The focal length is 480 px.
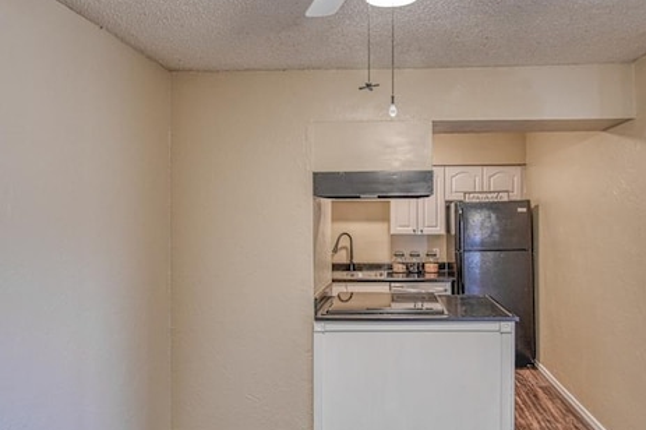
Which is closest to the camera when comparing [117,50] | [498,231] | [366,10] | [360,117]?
[366,10]

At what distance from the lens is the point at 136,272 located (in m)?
2.74

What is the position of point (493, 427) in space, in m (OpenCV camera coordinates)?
(1.03, 1.28, 2.82)

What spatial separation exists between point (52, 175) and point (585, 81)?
286 centimetres

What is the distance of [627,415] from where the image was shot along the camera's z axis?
2.73 metres

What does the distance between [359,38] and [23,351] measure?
202 centimetres

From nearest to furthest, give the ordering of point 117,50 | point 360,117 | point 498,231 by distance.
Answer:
1. point 117,50
2. point 360,117
3. point 498,231

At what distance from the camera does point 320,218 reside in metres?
3.31

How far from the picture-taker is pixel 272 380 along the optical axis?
3050 millimetres

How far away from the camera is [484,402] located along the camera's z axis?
282 centimetres

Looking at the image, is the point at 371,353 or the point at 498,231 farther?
the point at 498,231

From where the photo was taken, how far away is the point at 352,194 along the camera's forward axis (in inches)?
117

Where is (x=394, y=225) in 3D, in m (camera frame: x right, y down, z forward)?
(0.77, 0.11, 5.04)

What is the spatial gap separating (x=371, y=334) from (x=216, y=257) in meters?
1.09

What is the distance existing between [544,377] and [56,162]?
4086mm

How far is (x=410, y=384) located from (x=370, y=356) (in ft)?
0.97

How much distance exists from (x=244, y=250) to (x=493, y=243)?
254 centimetres

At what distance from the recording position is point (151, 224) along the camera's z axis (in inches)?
114

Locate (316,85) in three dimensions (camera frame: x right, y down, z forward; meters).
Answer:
(-0.04, -0.82, 3.01)

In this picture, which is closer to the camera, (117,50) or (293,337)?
(117,50)

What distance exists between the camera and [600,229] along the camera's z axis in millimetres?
3072

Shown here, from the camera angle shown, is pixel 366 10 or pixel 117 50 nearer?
pixel 366 10

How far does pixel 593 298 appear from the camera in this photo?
319 cm
